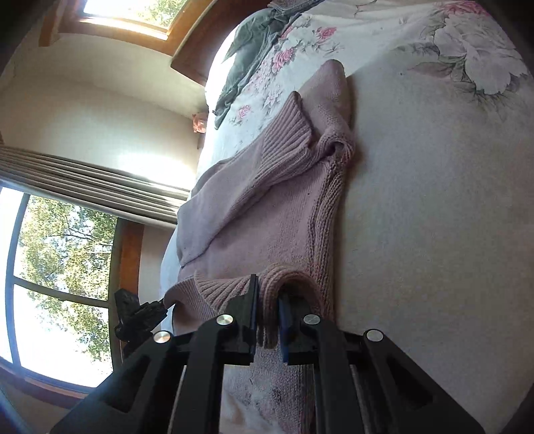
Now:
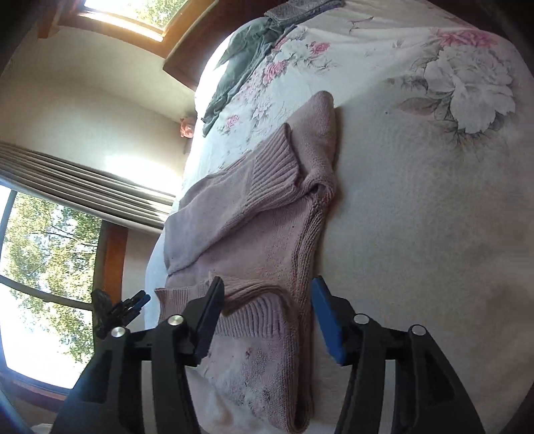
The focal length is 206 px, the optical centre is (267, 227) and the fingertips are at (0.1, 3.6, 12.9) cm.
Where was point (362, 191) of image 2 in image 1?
[385, 148]
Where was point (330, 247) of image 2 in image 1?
[352, 210]
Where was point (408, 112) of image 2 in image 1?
[423, 73]
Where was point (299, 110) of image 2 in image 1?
[309, 80]
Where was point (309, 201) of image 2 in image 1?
[326, 164]
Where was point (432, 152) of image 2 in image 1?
[454, 108]
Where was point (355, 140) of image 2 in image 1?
[371, 102]
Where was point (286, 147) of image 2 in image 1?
[296, 113]
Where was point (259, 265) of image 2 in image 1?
[272, 242]
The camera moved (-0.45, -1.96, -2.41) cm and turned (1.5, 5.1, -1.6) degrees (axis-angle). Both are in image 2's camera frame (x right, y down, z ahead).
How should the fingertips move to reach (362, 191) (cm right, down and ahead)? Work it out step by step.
Same point in image 1: (385, 148)
Lens distortion: too large to triangulate
Depth ≈ 14.3 cm
Right of the camera ≈ 7.3 cm
Down from the camera ≈ -2.8 cm
Offset = (right, down, depth) - fingertips = (7.3, -2.8, 14.3) - (0.1, 3.6, 12.9) = (7.2, -6.4, 1.4) cm
Is that point where the fingertips would close? no
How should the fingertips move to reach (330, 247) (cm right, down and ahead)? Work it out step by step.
Same point in image 1: (352, 210)
Lens distortion: too large to triangulate
Depth ≈ 14.4 cm
Right of the camera ≈ 4.6 cm
Down from the camera ≈ 1.5 cm
Offset = (right, down, depth) - fingertips = (4.6, 1.5, 14.4) - (0.1, 3.6, 12.9) = (4.5, -2.1, 1.5) cm
Is that point where the fingertips would close? no
